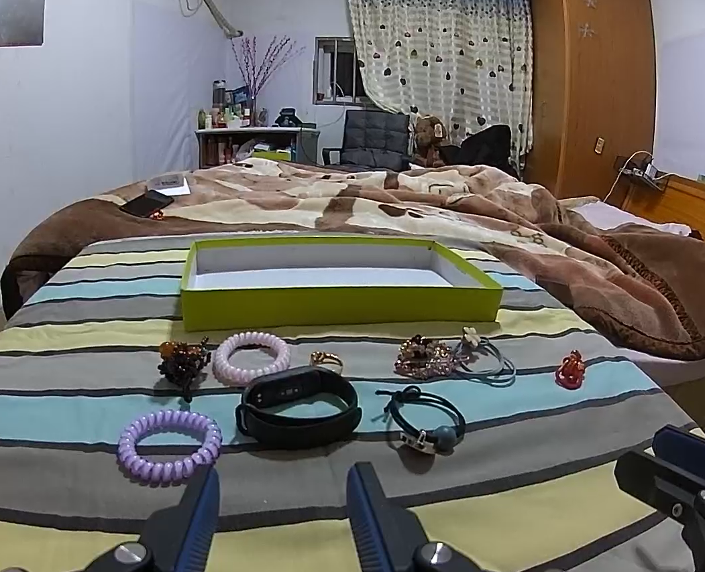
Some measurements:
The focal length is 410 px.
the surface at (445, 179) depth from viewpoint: 157.9 cm
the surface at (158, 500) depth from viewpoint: 14.8 cm
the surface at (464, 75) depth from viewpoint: 252.4 cm
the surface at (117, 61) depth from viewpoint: 165.7 cm
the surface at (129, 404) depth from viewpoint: 20.7 cm
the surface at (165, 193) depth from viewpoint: 102.6 cm
